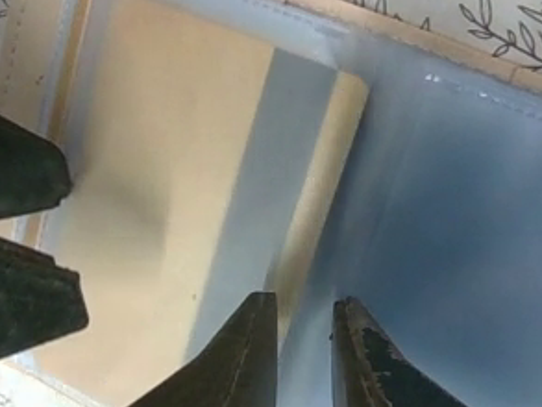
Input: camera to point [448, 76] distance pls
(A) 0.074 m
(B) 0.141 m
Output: B
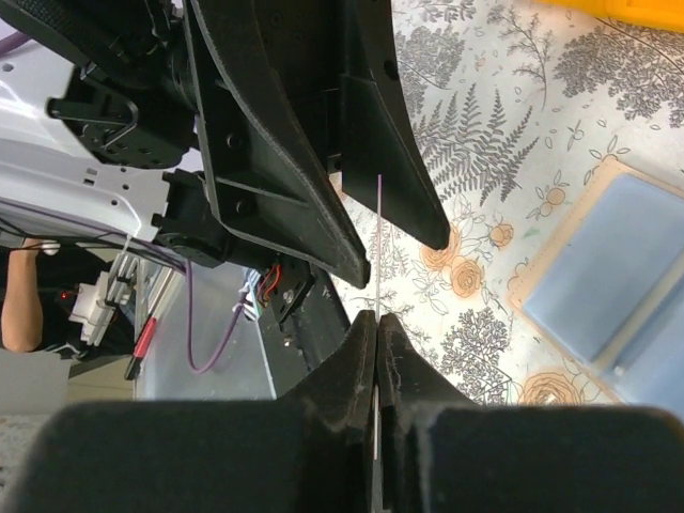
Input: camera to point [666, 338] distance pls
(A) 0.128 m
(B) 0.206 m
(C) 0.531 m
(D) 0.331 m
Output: B
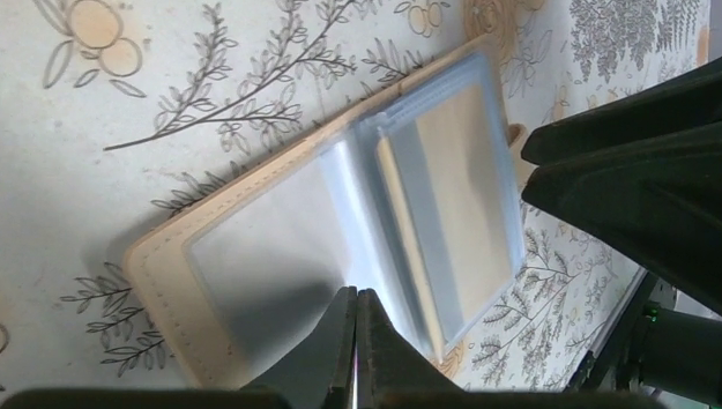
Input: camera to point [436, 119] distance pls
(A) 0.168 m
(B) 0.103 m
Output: A
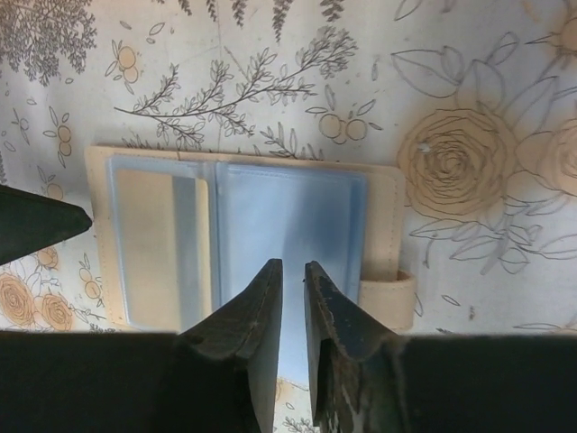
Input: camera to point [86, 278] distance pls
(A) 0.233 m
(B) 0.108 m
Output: A
